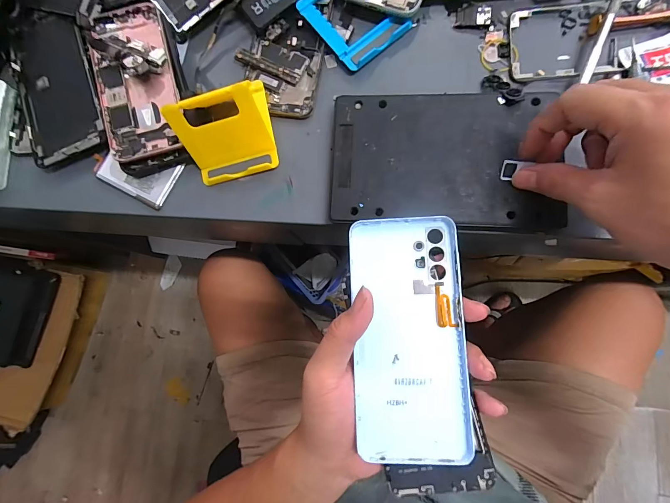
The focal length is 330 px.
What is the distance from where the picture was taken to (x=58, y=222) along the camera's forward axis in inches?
34.07

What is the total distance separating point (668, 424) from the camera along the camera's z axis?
86.0 cm

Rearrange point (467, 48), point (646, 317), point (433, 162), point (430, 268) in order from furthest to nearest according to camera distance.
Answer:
point (646, 317), point (467, 48), point (433, 162), point (430, 268)

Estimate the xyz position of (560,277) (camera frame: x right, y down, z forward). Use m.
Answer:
(0.506, 0.057, 0.749)

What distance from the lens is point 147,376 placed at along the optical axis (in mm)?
1004

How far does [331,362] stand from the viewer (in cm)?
21.7

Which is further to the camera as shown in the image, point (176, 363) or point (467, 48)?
point (176, 363)

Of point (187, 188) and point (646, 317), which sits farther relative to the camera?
point (646, 317)

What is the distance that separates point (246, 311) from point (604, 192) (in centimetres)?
44.9

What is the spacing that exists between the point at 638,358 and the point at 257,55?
1.910ft

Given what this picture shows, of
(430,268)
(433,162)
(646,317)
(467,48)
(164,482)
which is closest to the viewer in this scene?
(430,268)

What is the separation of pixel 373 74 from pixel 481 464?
1.033ft

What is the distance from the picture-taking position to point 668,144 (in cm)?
15.8

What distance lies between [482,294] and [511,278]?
3.47 inches

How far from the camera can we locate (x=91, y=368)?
1035 mm

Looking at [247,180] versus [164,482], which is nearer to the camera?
[247,180]

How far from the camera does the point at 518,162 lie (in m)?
0.252

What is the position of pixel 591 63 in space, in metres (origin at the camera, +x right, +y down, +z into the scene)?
(0.204, -0.149, 0.264)

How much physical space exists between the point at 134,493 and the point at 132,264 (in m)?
0.665

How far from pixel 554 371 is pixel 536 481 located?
0.136 m

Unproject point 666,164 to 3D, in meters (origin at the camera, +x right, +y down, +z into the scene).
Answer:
(0.157, -0.041, 0.158)

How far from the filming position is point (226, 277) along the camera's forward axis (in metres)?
0.518

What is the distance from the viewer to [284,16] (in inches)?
11.98
